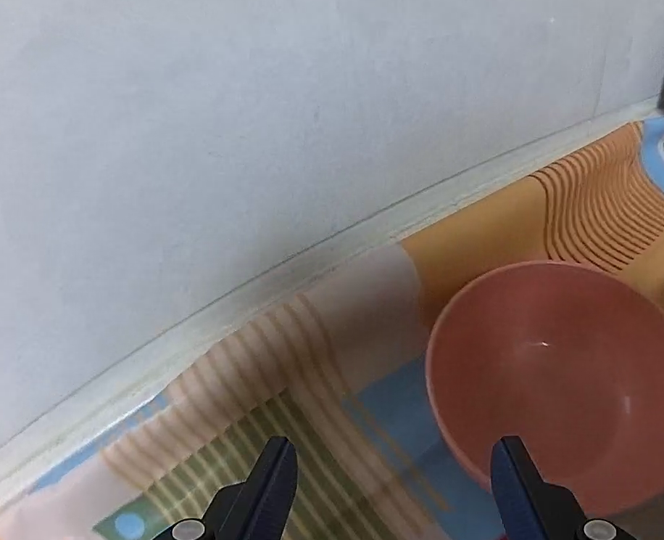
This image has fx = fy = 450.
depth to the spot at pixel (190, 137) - 6.4 inches
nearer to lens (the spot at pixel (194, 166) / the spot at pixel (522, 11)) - the spot at pixel (194, 166)
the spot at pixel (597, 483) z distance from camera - 5.8 inches
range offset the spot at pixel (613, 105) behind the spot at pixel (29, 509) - 5.7 inches
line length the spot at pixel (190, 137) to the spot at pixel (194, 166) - 0.5 inches
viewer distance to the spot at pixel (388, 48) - 7.2 inches
